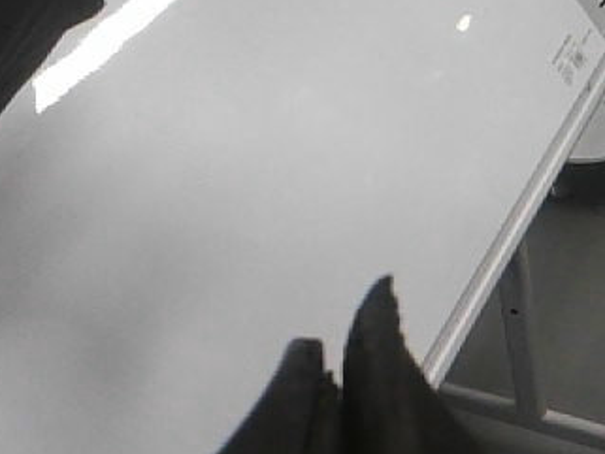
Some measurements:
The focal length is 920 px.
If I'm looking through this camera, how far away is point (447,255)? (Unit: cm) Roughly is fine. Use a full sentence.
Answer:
In this image, the depth of point (447,255) is roughly 59 centimetres.
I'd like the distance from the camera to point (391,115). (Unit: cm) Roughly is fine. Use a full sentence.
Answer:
Relative to the camera, point (391,115) sits at a depth of 57 centimetres.
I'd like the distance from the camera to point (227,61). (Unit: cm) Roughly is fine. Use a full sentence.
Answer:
From where the picture was taken, point (227,61) is about 50 centimetres away.
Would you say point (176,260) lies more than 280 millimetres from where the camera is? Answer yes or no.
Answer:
Yes
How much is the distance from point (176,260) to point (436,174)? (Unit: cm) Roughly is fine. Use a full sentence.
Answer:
As the crow flies, point (176,260) to point (436,174) is 21 centimetres.
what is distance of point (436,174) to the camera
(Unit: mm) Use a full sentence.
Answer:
Point (436,174) is at a depth of 591 millimetres.
